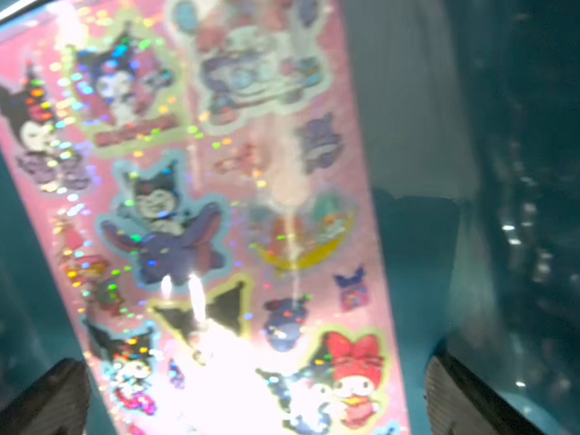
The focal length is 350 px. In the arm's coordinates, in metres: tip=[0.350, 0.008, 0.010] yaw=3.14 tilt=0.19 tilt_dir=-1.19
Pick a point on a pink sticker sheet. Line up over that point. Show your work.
Pink sticker sheet: at (165, 92)
Going straight down, the gripper lands at: (251, 373)
Gap right in the image: about -0.020 m
Gap up in the image: about 0.070 m
Image right, in the arm's axes = (cos(yaw), sin(yaw)) = (cos(3.14), sin(3.14)) = (-1.000, 0.002)
Image up, in the arm's axes = (-sin(yaw), cos(yaw)) = (-0.002, -1.000)
Move = gap right * image right + gap up * image up = -0.020 * (-1.000, 0.002) + 0.070 * (-0.002, -1.000) = (0.020, -0.070) m
Target = tip + move = (0.350, 0.008) + (0.020, -0.070) = (0.370, -0.062) m
Length of the move = sqrt(0.020^2 + (-0.070)^2) = 0.073 m
Already lined up (within 0.02 m)? 0.073 >= 0.02, so no
